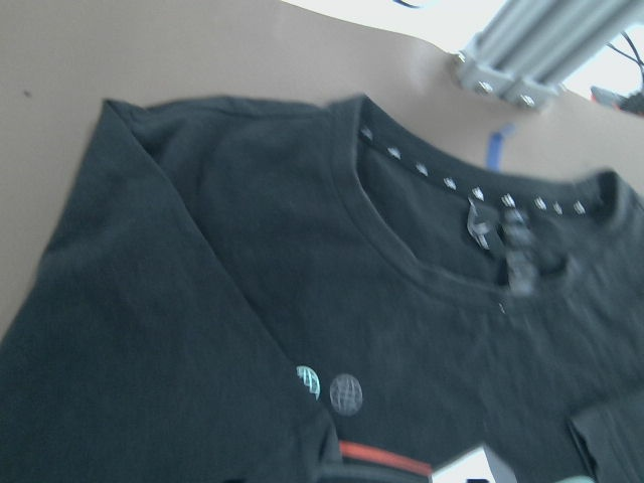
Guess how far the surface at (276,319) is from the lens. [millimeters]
The camera is 248 mm from the surface at (276,319).

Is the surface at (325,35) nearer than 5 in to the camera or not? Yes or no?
No.

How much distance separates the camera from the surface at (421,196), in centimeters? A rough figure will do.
Roughly 29 cm.

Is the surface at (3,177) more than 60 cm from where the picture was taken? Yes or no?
No.

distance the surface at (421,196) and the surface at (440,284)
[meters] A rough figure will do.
About 0.06 m, straight-line.

